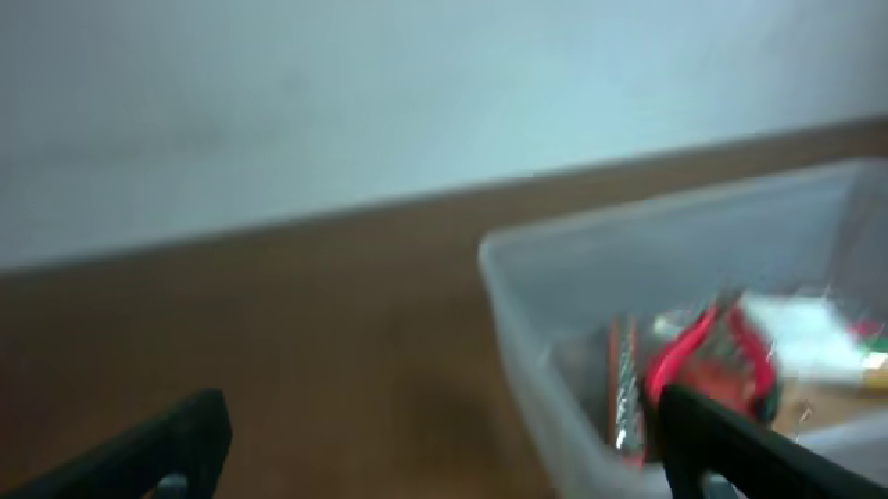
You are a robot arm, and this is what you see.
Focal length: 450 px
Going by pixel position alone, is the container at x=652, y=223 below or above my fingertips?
above
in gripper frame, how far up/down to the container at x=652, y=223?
5cm down
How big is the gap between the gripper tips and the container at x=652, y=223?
27cm
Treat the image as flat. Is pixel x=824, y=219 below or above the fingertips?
above
